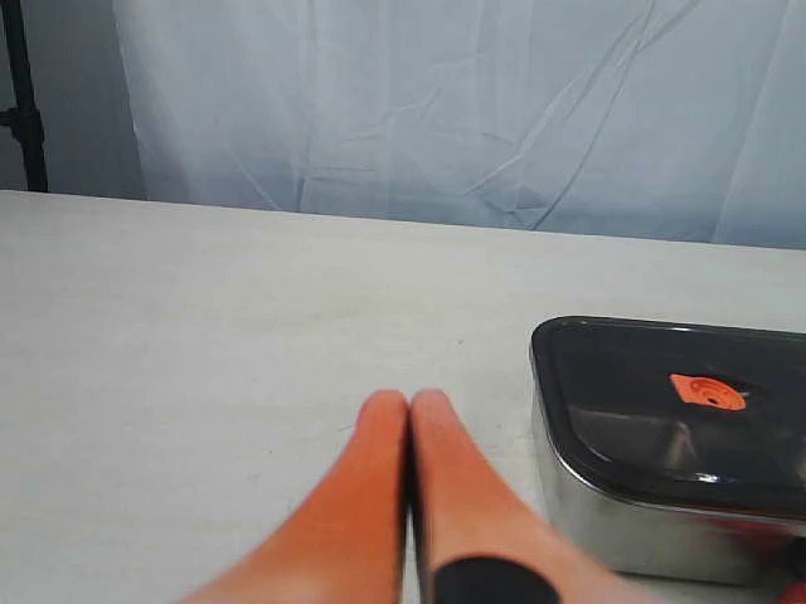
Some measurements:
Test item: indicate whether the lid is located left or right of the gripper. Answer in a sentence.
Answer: With the gripper as reference, the lid sits to the right.
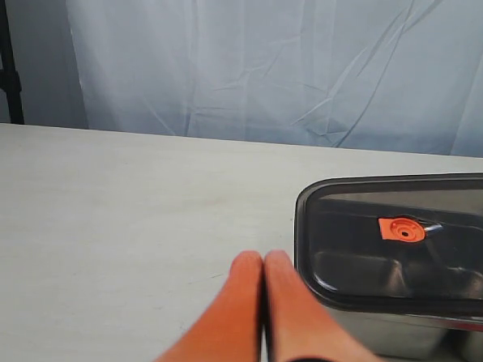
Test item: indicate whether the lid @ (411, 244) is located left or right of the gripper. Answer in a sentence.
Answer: With the gripper as reference, the lid @ (411, 244) sits to the right.
